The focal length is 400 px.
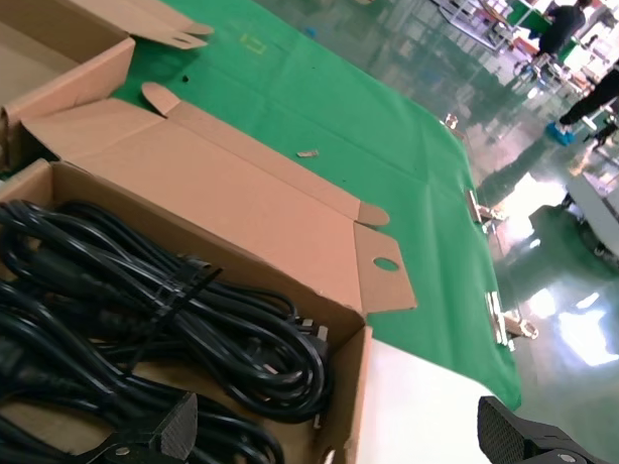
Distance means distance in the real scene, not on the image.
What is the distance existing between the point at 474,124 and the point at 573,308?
1.97m

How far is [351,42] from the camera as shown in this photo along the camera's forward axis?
11.117ft

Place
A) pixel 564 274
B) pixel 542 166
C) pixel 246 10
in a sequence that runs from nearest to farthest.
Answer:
pixel 246 10 < pixel 564 274 < pixel 542 166

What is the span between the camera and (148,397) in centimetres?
20.7

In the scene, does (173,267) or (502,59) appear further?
(502,59)

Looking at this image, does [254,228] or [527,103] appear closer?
[254,228]

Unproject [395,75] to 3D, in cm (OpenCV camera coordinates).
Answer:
(75.6, -137.4, 345.5)

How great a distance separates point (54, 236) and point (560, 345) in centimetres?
247.1

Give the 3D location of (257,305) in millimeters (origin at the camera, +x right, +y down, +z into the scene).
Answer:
(-35, 49, 265)

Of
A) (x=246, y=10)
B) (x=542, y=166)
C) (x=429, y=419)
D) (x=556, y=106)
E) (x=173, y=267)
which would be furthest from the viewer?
(x=556, y=106)

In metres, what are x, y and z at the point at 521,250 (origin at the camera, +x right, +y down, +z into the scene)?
(1.394, 0.123, 2.564)

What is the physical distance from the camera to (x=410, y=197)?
0.56m

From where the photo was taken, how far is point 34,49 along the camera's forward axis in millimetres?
390

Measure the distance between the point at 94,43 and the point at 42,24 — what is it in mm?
49

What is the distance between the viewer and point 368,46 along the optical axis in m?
3.52

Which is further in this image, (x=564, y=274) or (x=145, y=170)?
(x=564, y=274)

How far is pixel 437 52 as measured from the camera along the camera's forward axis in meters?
4.57

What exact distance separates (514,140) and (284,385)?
4.43 m

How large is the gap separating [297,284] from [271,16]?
62.6 centimetres

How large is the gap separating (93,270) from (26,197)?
75mm

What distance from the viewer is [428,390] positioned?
349 millimetres

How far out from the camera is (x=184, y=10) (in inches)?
23.17

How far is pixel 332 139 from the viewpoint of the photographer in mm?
556
